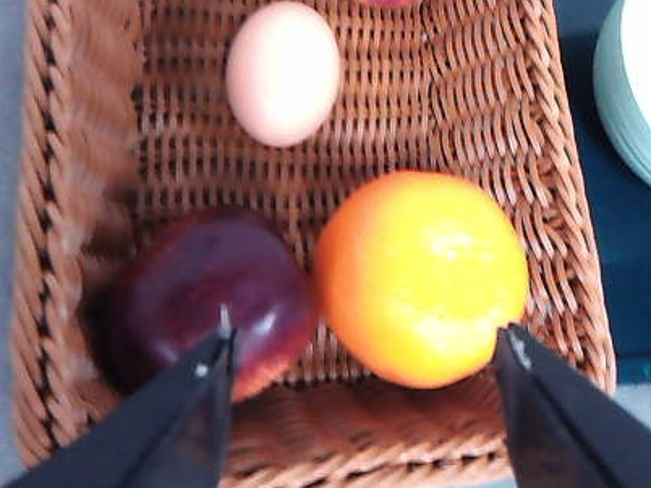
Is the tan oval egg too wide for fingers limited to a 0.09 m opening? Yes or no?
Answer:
No.
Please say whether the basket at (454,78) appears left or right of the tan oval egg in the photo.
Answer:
right
